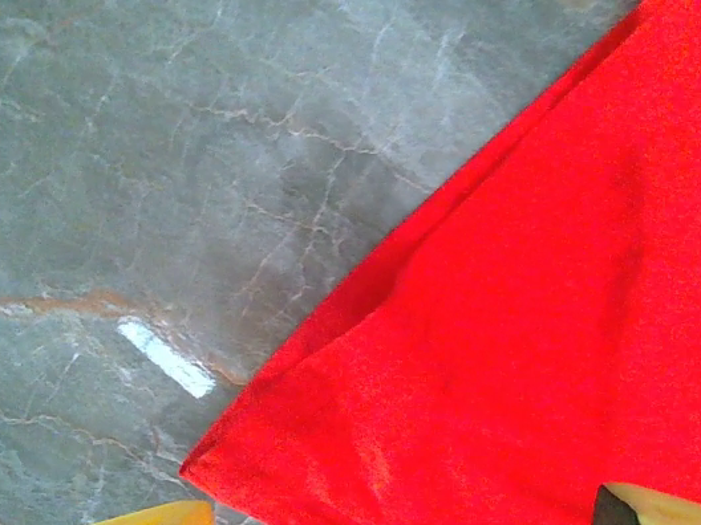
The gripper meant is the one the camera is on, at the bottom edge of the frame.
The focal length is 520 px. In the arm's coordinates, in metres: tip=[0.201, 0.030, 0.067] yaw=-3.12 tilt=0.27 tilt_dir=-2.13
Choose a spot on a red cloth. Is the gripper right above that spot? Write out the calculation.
Red cloth: at (598, 310)
Spot straight below the gripper: (373, 397)
Offset right in the image ≈ 0.067 m
Offset up in the image ≈ 0.023 m
Image right, in the arm's axes = (cos(yaw), sin(yaw)) = (cos(-3.12), sin(-3.12)) = (-1.000, -0.022)
Image up, in the arm's axes = (-sin(yaw), cos(yaw)) = (0.022, -1.000)
Move = offset right × image right + offset up × image up = 0.067 × (-1.000, -0.022) + 0.023 × (0.022, -1.000) = (-0.066, -0.024) m
Target = tip + move = (0.201, 0.030) + (-0.066, -0.024) = (0.135, 0.006) m
Distance to move = √((-0.066)² + (-0.024)²) = 0.070 m
Lined up (within 0.02 m)? 0.070 ≥ 0.02, so no
